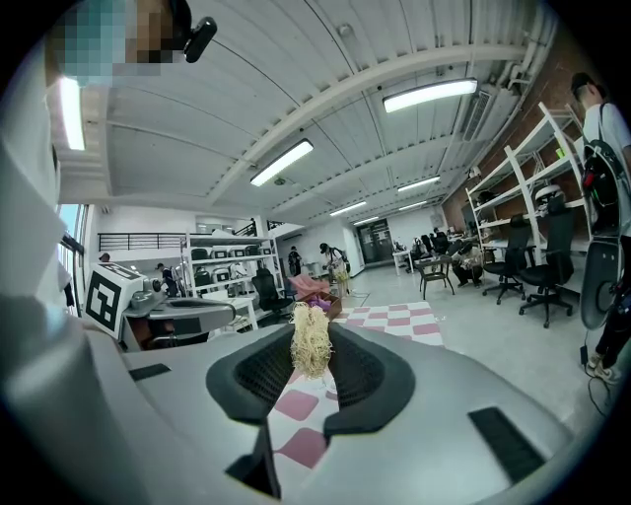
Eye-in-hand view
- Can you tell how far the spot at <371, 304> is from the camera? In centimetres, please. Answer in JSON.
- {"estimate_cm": 283.6}
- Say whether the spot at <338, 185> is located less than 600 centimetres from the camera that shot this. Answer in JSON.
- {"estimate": true}
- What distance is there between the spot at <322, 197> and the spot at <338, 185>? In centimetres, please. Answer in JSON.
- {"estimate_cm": 61.9}
